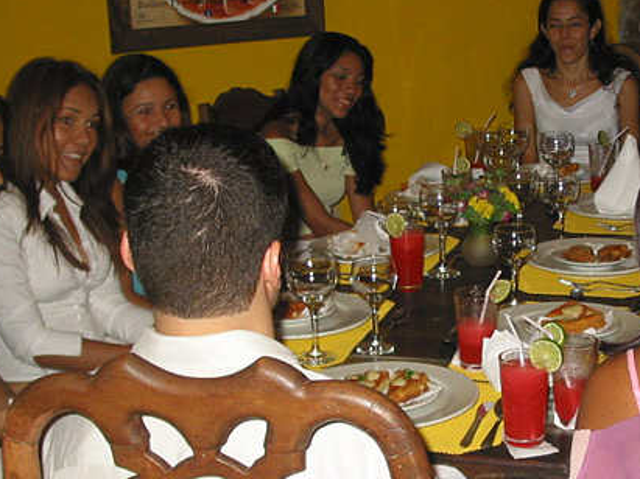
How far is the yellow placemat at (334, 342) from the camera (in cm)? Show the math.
Opposite edges: (286, 346), (393, 304)
Physical size ~ 23.6 cm
Size in pixels = sqrt((393 - 286)**2 + (346 - 304)**2) = 115 px
Focal length ~ 1010 px
Distance from the camera = focal length * physical size / size in pixels = 1010 * 23.6 / 115 = 207.3 cm
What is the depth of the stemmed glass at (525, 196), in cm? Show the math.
Opposite edges: (509, 174), (524, 221)
Physical size ~ 14.1 cm
Size in pixels = sqrt((524 - 509)**2 + (221 - 174)**2) = 49 px
Distance from the camera = focal length * physical size / size in pixels = 1010 * 14.1 / 49 = 290.6 cm
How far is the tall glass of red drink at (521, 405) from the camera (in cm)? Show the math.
Opposite edges: (521, 351), (521, 448)
Physical size ~ 14.9 cm
Size in pixels = 448 - 351 = 97 px
Distance from the camera = focal length * physical size / size in pixels = 1010 * 14.9 / 97 = 155.1 cm
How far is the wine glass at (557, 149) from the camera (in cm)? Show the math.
Opposite edges: (556, 131), (556, 171)
Physical size ~ 13.0 cm
Size in pixels = 171 - 131 = 40 px
Distance from the camera = focal length * physical size / size in pixels = 1010 * 13.0 / 40 = 328.2 cm
